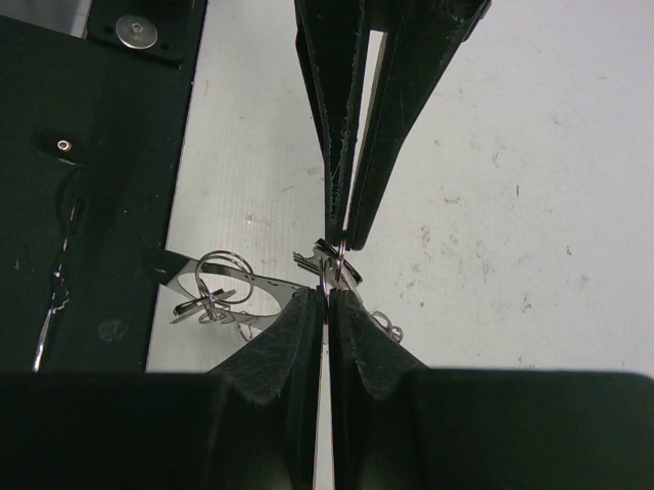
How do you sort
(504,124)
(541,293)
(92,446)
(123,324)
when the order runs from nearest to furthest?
(92,446) → (123,324) → (541,293) → (504,124)

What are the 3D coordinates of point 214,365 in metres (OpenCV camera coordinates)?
(-0.081, 0.087, 0.320)

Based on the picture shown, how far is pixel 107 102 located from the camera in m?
0.327

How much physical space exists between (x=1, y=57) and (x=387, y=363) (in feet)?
1.168

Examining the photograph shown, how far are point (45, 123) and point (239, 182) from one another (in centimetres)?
13.9

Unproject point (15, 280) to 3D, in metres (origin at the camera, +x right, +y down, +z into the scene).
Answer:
(-0.198, 0.022, 0.283)

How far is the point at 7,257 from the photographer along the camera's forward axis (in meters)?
0.283

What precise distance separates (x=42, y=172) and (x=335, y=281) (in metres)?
0.253

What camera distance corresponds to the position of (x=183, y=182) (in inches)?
13.38

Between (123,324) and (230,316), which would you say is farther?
(230,316)

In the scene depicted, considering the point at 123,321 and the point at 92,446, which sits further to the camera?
the point at 123,321

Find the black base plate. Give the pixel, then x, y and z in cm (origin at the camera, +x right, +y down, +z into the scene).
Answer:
(27,205), at (-19.8, -2.6, 29.3)

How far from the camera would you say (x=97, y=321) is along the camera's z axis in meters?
0.297

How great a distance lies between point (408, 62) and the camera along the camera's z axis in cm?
10.7

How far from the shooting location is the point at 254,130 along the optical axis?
37.2 cm

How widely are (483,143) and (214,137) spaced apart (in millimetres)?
285

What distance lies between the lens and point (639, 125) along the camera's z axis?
59.8 centimetres

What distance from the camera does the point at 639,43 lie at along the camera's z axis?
2.112 feet
